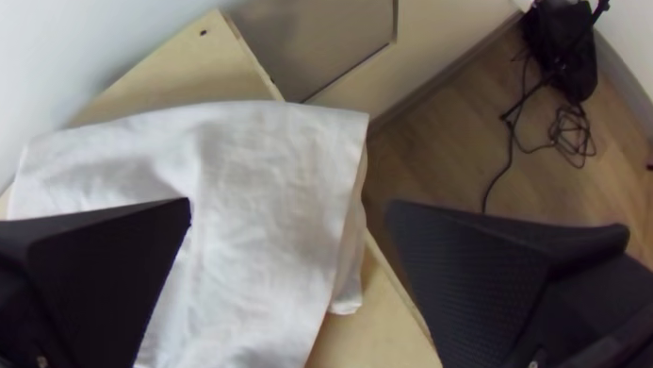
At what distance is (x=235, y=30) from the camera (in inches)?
9.49

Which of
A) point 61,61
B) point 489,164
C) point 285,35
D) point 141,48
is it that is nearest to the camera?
point 61,61

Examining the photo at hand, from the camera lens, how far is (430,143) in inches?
41.38

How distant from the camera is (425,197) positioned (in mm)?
1024

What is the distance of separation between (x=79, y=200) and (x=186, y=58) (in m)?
0.147

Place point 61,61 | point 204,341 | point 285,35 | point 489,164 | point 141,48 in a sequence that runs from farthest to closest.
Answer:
1. point 489,164
2. point 285,35
3. point 141,48
4. point 61,61
5. point 204,341

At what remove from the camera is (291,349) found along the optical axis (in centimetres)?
15.6

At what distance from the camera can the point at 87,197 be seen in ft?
0.598

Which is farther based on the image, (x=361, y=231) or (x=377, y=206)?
(x=377, y=206)

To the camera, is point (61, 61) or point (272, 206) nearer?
point (272, 206)

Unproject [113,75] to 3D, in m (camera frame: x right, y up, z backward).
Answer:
(-0.233, 0.112, -0.285)

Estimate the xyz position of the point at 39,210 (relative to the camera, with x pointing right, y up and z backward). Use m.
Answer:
(-0.226, -0.035, -0.184)

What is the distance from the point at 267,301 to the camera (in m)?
0.157

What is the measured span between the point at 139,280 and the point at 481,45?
48.57 inches

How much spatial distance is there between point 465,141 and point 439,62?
0.946 feet

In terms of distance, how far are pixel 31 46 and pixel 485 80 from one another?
1260mm

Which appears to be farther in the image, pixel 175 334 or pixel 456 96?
pixel 456 96

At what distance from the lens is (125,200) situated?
0.595ft

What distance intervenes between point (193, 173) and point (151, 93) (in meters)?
0.118

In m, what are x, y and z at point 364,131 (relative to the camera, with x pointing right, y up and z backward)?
(0.022, 0.030, -0.186)

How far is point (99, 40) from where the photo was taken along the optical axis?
0.237 m

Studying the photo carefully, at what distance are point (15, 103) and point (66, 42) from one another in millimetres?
99

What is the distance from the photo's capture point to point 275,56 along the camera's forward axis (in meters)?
0.440
